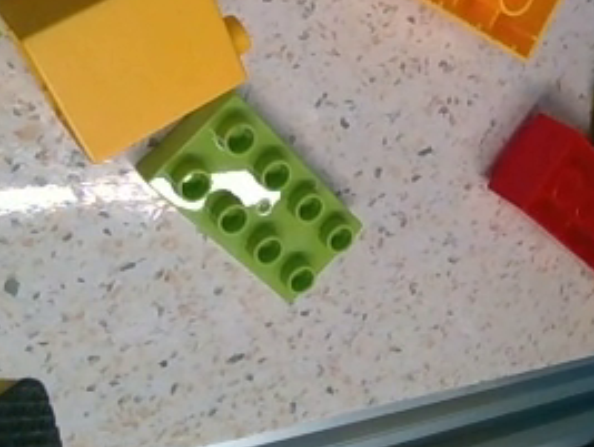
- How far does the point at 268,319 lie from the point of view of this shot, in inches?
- 11 inches
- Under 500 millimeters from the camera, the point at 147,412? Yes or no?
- Yes
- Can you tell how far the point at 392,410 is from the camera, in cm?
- 32 centimeters
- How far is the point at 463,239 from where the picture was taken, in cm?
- 30 centimeters
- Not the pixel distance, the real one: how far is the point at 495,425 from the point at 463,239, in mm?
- 99 millimeters
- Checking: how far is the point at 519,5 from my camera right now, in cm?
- 24 centimeters
